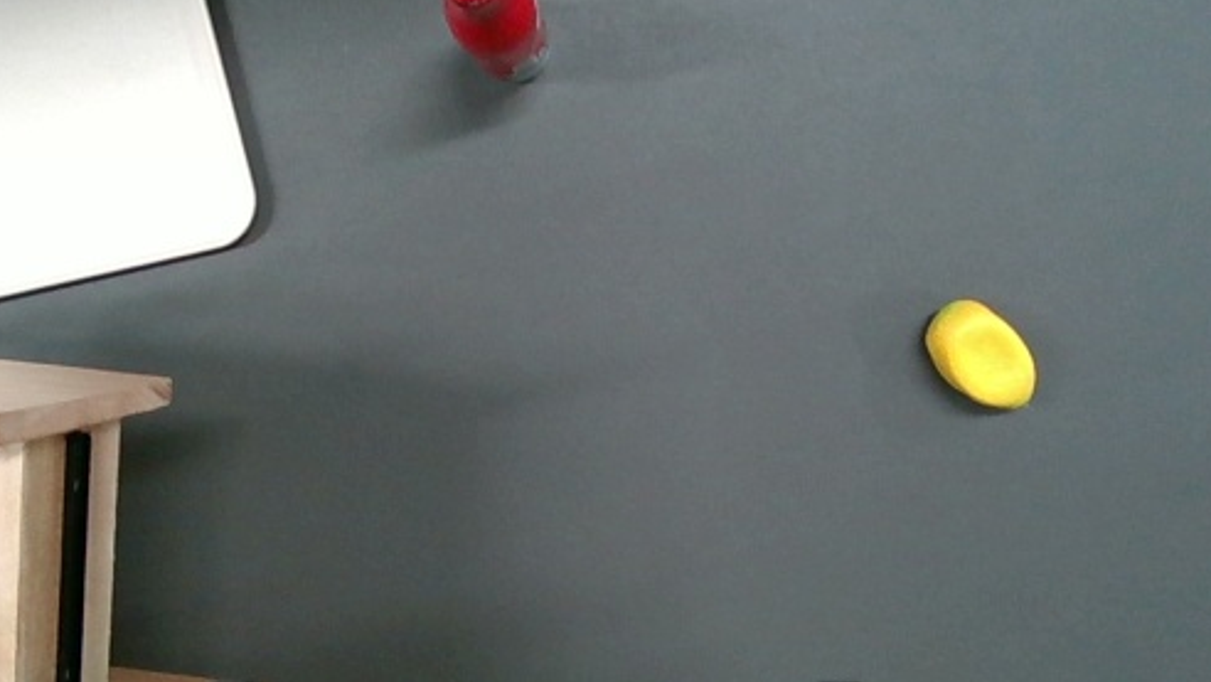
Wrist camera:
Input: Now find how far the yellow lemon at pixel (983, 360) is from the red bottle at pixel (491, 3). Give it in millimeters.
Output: About 386 mm.
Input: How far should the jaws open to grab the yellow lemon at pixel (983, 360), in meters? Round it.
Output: Roughly 0.05 m.
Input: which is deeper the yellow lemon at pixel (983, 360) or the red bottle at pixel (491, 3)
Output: I'd go with the yellow lemon.
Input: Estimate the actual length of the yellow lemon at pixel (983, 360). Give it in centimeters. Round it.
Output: It comes to about 9 cm.
